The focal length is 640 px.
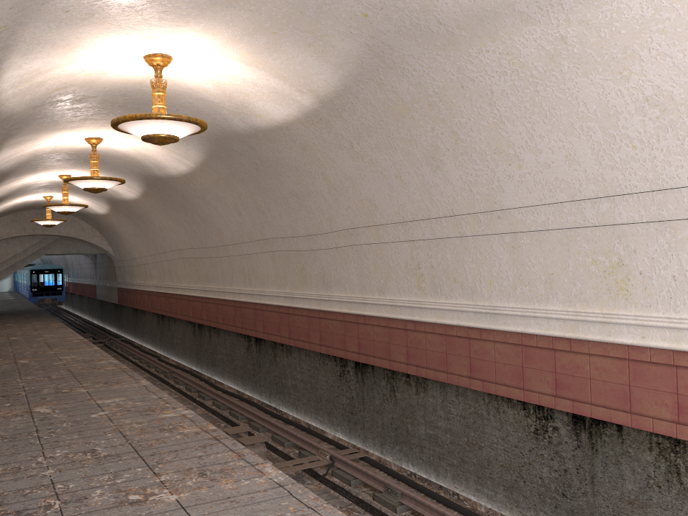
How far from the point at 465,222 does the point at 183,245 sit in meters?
10.9

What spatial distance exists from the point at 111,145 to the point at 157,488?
828cm

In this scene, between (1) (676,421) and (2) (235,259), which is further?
(2) (235,259)

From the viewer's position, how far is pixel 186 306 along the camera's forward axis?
1689cm

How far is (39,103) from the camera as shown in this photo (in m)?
7.75

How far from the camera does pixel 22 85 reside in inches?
258

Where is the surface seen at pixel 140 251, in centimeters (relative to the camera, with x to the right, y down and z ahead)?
(-659, -21, 2074)

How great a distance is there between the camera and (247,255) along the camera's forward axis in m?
12.5

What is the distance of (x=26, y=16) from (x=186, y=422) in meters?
4.36

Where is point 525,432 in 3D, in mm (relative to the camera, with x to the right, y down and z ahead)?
(1818, 1742, 6376)

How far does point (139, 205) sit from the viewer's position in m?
16.9

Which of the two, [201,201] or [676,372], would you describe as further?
[201,201]

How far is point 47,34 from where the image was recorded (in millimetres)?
5353

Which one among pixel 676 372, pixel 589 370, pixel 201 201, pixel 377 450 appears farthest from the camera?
pixel 201 201

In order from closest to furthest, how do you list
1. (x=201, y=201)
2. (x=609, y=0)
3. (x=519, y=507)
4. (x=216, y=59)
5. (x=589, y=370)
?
(x=609, y=0) → (x=589, y=370) → (x=519, y=507) → (x=216, y=59) → (x=201, y=201)

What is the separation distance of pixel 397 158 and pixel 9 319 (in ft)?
69.6

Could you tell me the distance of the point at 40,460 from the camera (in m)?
5.89

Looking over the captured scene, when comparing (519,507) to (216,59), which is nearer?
(519,507)

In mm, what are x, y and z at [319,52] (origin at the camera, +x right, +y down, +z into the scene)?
(-242, -2003, 6224)

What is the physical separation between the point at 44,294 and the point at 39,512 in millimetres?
40200

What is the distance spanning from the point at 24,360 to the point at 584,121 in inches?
451

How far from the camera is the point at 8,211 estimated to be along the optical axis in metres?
22.0

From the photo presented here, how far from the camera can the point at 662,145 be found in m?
4.54
